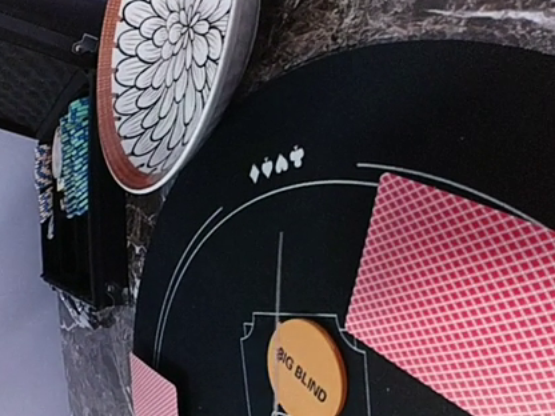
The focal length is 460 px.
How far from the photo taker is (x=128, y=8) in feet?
1.030

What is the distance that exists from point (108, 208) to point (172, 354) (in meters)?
0.141

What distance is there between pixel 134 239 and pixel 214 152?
0.493 ft

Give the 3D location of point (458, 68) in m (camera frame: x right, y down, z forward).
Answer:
(0.057, -0.045, 0.133)

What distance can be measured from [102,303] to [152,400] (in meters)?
0.097

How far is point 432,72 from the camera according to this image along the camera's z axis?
14.1cm

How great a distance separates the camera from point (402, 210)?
151 mm

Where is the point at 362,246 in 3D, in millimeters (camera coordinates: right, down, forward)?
(31, 14, 167)

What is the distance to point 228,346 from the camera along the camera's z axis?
242 millimetres

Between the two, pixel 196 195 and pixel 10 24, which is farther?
pixel 10 24

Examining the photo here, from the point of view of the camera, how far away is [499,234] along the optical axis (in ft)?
0.403

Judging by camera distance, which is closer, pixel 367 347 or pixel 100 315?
pixel 367 347

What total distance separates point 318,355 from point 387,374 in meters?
0.034

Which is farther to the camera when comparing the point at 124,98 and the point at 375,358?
the point at 124,98

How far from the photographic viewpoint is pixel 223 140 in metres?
0.245

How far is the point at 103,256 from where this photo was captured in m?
0.364

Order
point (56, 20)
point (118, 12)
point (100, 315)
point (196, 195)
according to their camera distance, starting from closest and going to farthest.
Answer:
point (196, 195)
point (118, 12)
point (56, 20)
point (100, 315)

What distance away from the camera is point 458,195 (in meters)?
0.134

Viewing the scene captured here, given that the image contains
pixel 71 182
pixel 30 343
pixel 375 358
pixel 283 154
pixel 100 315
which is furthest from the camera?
pixel 30 343

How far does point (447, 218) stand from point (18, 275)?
0.737 m

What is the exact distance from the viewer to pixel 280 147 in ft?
0.673

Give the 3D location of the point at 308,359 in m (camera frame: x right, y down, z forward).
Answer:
(0.013, 0.063, 0.184)

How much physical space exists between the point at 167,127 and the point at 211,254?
8.9 cm
